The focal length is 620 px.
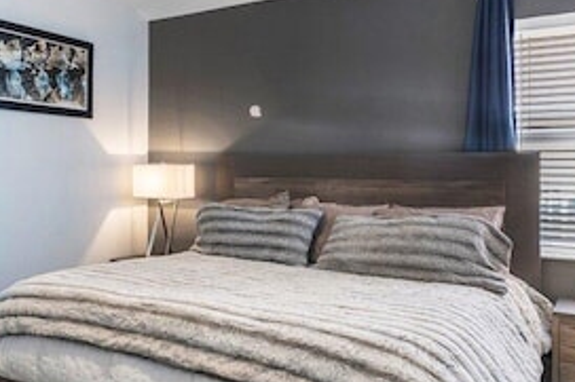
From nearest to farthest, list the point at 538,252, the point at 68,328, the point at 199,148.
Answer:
the point at 68,328
the point at 538,252
the point at 199,148

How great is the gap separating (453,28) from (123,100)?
2.40 metres

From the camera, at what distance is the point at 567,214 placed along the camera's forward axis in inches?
148

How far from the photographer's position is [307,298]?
248 cm

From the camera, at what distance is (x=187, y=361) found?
2.07m

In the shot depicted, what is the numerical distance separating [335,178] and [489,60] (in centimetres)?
111

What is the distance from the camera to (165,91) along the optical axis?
15.9ft

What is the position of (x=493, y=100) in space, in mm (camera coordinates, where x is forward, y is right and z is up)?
(3705, 1094, 505)

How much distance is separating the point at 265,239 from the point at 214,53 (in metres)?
1.73

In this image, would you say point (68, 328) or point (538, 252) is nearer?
point (68, 328)

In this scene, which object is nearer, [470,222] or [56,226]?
[470,222]

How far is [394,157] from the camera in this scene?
4007 mm

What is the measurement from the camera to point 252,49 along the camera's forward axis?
14.8 feet

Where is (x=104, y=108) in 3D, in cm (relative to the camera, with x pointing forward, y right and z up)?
(453, -139, 63)

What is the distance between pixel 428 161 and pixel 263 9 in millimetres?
1604

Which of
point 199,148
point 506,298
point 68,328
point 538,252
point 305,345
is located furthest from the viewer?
point 199,148

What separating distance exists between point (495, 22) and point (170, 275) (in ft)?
7.49

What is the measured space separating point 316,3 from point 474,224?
1.92 m

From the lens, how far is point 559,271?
12.2ft

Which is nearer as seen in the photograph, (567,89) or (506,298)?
(506,298)

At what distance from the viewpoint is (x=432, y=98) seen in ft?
13.0

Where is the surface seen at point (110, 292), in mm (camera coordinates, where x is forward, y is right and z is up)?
(2402, -709, -406)

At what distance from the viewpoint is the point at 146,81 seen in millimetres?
4907
